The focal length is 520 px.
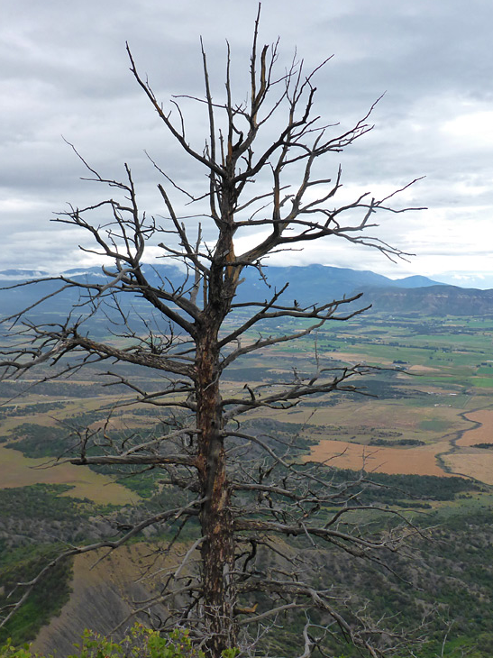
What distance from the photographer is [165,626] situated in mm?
6010

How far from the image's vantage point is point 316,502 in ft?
21.7

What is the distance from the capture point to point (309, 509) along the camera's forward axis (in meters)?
6.89

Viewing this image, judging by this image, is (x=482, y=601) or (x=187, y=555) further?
(x=482, y=601)

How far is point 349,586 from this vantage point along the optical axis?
108 ft

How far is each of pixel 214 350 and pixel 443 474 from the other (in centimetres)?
6557

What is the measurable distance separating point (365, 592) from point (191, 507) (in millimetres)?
31104

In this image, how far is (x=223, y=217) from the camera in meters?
5.95

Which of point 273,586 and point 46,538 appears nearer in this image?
point 273,586

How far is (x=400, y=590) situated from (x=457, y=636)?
4.21m

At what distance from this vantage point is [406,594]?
3278 cm

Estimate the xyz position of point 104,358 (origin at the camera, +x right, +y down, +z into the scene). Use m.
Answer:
(-1.58, 0.31, 5.73)

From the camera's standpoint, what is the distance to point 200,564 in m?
6.82

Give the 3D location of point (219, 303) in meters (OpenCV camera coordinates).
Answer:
(-0.33, -0.32, 6.11)

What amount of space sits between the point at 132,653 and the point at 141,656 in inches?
32.5

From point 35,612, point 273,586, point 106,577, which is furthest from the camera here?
point 106,577

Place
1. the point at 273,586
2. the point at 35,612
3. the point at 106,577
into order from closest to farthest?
the point at 273,586 → the point at 35,612 → the point at 106,577

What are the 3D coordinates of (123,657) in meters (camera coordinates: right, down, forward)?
(-1.14, 2.97, 5.02)

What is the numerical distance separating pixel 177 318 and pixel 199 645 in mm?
3265

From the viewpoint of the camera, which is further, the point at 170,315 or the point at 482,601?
the point at 482,601

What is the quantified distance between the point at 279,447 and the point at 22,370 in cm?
5146

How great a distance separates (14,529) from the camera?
35.0 m

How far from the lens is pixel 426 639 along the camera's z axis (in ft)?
19.9
